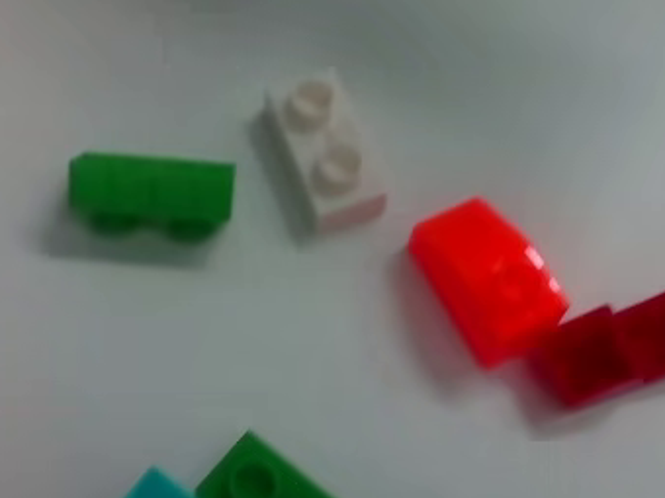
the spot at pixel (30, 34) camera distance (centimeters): 26
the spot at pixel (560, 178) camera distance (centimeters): 26
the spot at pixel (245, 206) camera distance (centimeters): 25
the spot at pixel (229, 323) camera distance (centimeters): 24
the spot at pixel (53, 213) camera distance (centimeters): 24
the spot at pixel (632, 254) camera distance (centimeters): 25
